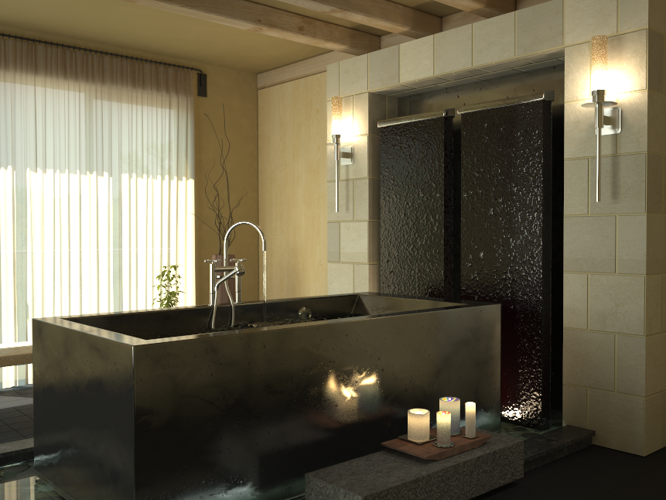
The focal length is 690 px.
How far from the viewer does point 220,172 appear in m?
6.27

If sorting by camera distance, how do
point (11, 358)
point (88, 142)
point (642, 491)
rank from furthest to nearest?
point (88, 142) → point (11, 358) → point (642, 491)

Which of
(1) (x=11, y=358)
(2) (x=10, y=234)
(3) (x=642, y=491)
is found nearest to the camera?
(3) (x=642, y=491)

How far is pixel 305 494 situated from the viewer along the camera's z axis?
2.67 meters

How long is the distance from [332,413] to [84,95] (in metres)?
3.67

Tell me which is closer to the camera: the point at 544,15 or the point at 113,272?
the point at 544,15

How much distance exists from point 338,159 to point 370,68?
2.23 feet

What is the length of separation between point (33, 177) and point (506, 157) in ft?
11.3

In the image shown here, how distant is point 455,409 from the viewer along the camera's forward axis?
3033 millimetres

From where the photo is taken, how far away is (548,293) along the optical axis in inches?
154

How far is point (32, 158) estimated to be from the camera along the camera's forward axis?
517cm

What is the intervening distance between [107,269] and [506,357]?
10.7ft

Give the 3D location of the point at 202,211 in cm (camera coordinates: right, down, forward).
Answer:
(-117, -34, 616)

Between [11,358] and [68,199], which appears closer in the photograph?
[11,358]

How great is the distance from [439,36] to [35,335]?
297 centimetres

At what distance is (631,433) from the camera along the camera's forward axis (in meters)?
3.48

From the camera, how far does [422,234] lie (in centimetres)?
456

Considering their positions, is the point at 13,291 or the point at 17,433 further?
the point at 13,291

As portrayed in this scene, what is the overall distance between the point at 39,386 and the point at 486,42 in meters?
3.09

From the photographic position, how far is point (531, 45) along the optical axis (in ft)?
12.8

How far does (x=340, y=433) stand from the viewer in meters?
3.00

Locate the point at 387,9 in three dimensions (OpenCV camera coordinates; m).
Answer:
(0.35, -1.56, 4.45)

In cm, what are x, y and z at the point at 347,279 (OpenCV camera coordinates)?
(11, 22, 511)
